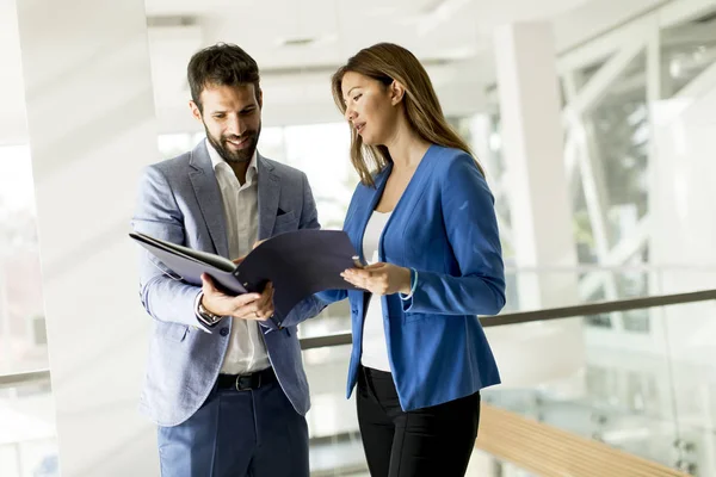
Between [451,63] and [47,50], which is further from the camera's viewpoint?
[451,63]

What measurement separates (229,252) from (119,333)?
3.20ft

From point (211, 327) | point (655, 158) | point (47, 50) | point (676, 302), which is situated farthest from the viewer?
point (655, 158)

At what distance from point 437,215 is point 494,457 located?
1920 millimetres

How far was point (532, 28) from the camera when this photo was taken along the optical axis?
4.33 meters

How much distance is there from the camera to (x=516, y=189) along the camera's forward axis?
426 cm

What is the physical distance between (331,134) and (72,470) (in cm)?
177

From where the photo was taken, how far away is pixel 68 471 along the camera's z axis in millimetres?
2795

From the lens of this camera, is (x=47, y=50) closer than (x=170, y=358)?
No

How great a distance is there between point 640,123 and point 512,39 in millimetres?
944

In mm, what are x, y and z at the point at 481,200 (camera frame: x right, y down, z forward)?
(288, -88, 1849)

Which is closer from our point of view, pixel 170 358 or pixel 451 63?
pixel 170 358

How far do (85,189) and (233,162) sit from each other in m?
0.96

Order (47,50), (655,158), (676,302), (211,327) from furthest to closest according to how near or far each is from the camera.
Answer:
(655,158) > (676,302) > (47,50) > (211,327)

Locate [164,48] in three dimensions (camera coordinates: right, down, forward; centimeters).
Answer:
(-81, -79, 331)

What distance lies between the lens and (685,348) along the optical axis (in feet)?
13.9

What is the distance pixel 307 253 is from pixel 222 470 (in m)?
0.66

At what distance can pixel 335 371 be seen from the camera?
3.38 m

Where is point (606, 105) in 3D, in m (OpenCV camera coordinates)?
(1.41, -0.75, 4.49)

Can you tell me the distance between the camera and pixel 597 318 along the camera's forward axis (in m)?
4.19

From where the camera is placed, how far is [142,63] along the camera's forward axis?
114 inches

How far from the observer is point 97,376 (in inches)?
111

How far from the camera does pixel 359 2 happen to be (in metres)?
3.81
